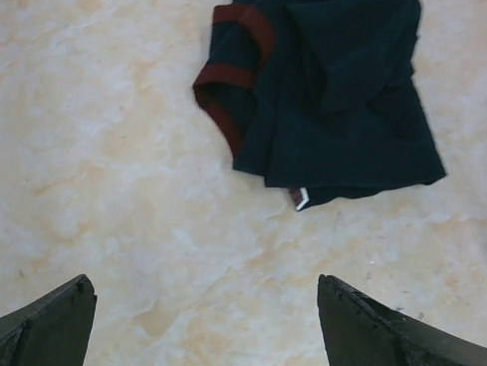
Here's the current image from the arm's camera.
Prompt: What is the projected distance from the fingertips to the dark navy cloth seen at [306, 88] along the approach direction? Measure in inches.
Response: 9.0 in from the fingertips.

Prompt: How big is the sideways gap from the hand to the dark navy cloth, and which way? Measure in inches.
Response: Probably 3.3 in right.

